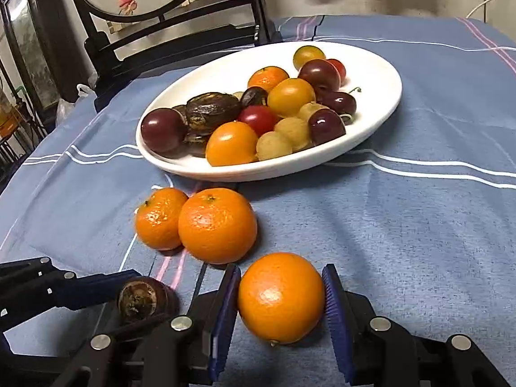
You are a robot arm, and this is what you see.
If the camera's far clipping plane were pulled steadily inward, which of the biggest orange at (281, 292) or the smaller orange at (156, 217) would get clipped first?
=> the smaller orange
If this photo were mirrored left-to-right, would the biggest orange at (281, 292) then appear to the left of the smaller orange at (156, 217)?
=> yes
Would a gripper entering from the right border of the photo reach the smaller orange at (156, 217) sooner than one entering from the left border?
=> no
